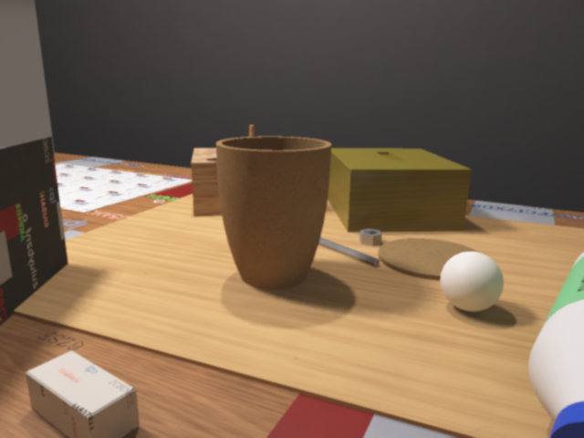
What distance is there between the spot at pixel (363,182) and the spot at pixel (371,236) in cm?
6 centimeters
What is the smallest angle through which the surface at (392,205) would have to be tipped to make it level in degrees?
90 degrees
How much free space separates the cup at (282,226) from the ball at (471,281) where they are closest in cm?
9 centimeters
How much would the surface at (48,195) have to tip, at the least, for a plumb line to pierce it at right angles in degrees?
90 degrees
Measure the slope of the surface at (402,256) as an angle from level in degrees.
0 degrees
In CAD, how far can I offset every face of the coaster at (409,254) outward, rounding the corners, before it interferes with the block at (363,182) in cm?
3 centimeters
